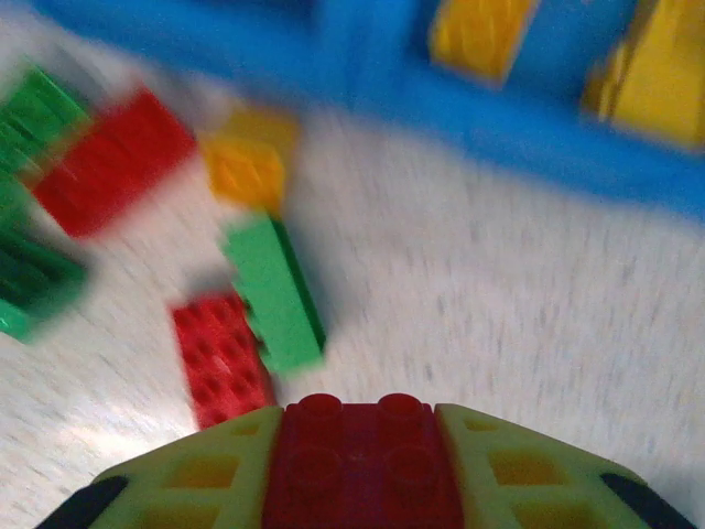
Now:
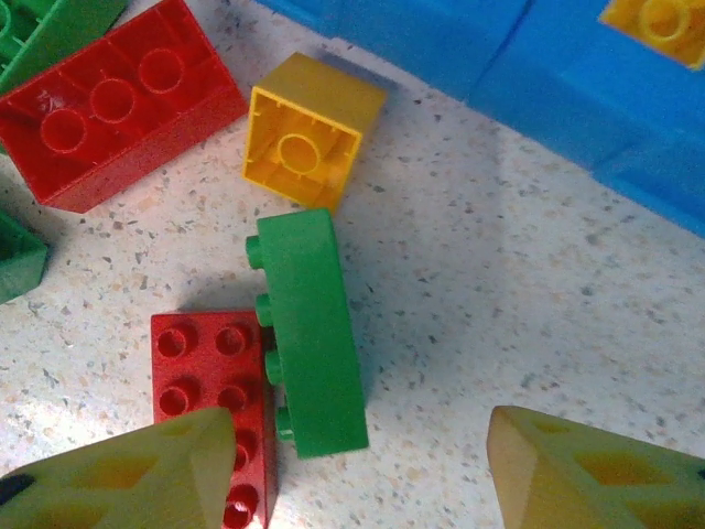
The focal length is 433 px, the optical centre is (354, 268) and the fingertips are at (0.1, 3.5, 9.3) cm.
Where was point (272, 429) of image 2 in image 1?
[263, 368]
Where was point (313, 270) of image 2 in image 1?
[271, 253]
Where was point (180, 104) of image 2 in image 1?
[156, 160]
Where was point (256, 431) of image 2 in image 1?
[251, 370]
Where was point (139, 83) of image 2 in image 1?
[128, 152]
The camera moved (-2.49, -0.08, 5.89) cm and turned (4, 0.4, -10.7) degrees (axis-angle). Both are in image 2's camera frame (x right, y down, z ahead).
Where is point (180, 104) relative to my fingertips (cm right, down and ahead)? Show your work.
In image 1: (156, 160)
Lens distortion: small
Without the rotation = (156, 160) rotated by (-4, -0.4, 10.7) degrees = (176, 157)
Parallax in y = 157 - 104 = 53 px
Pixels from centre = 157 - 268 = -111 px
Depth = (focal length · move down - pixels from centre · move ahead) / parallax = (433 · (-0.08) - (-111) · 5.89) / 53 = (-34.64 - (-653.79)) / 53 = 619.15 / 53 = 11.7 cm
Right of the camera = (x - centre x) · depth / focal length = (180 - 354) · 11.7 / 433 = -4.7 cm
Down from the camera = (y - centre y) · depth / focal length = (104 - 268) · 11.7 / 433 = -4.4 cm
From the fingertips = (right, down, depth) - fingertips = (-4.7, -4.4, 11.7) - (0.1, 3.5, 9.3) = (-4.8, -7.9, 2.4) cm
Between the fingers? no
